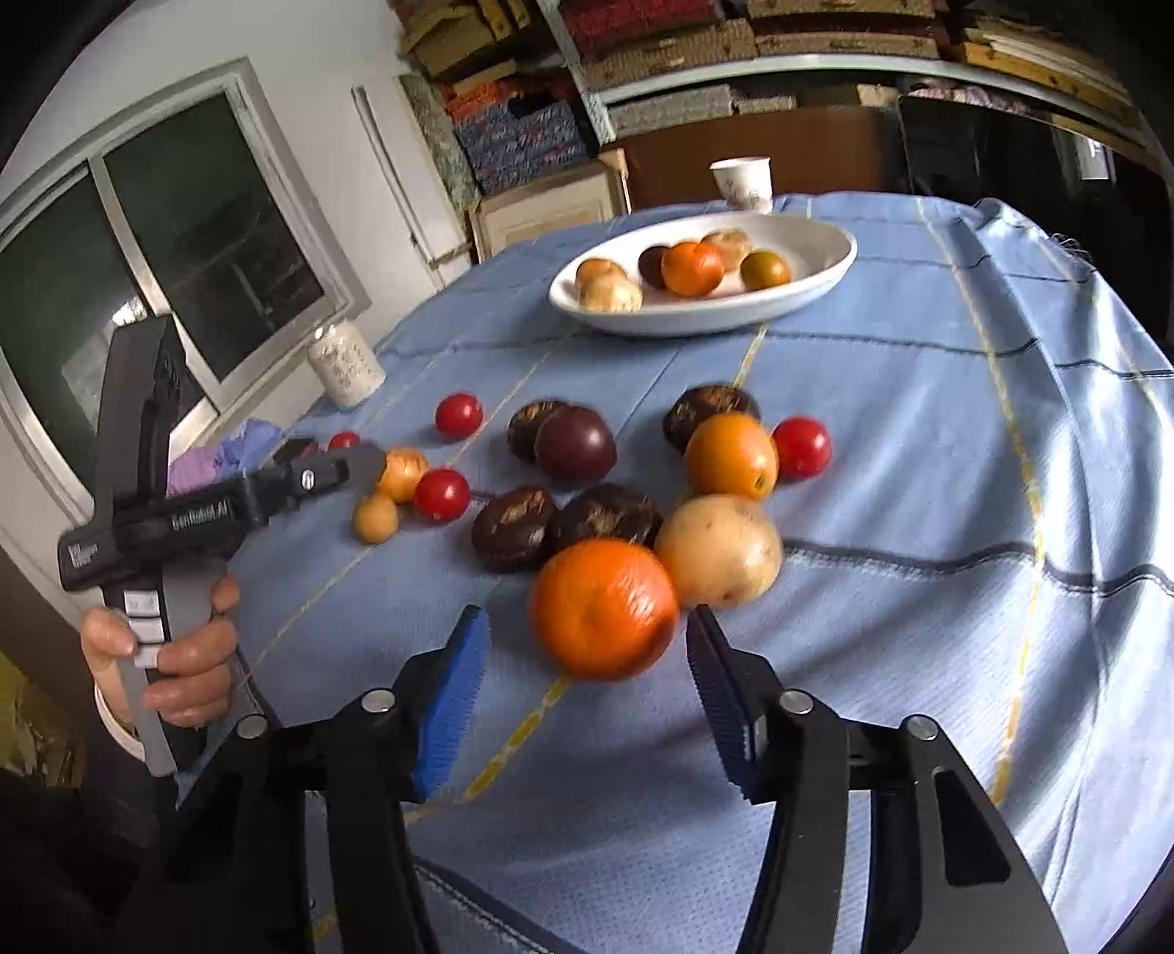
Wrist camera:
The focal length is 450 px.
Q: what move in the camera's directions, left/right, up/down and forward/back, gets the blurred orange mandarin at column 604, row 610 to where the pale yellow fruit at column 720, row 551 is? Give it in m. Positive means right and down and forward.
A: 0.037, -0.014, 0.015
Q: Is the blurred orange mandarin at column 604, row 610 narrow enough to fit in the gripper, which opens to 0.1 metres?
A: yes
